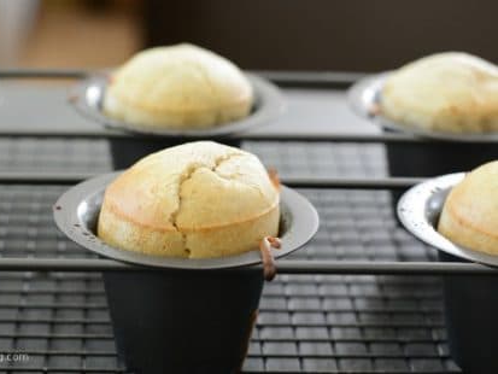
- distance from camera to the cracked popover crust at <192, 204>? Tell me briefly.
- Roughly 592 mm.
